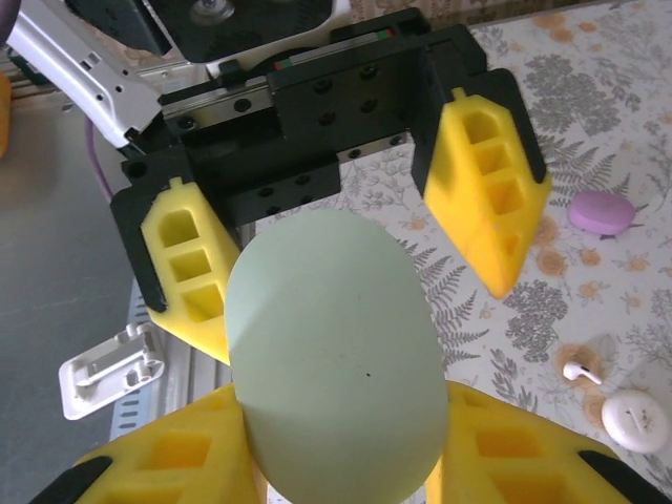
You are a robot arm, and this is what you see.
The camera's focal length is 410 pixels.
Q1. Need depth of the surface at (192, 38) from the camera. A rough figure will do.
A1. About 13 centimetres.

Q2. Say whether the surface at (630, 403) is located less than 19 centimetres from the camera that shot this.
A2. Nope.

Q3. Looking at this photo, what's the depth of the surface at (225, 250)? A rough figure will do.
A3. Close to 12 centimetres.

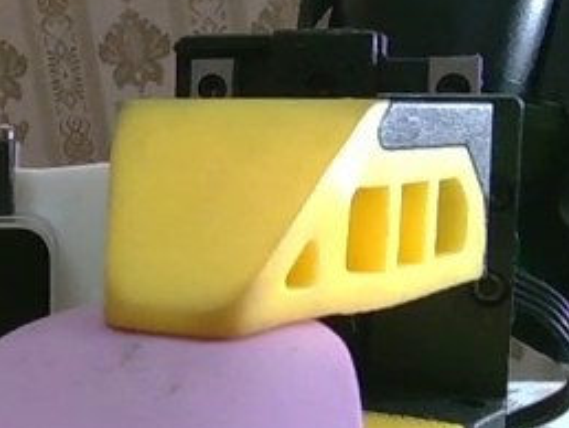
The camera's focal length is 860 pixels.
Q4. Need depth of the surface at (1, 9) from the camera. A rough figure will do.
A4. About 76 centimetres.

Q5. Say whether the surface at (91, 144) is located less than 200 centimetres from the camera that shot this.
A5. Yep.

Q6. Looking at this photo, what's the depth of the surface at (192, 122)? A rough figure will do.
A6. Close to 10 centimetres.

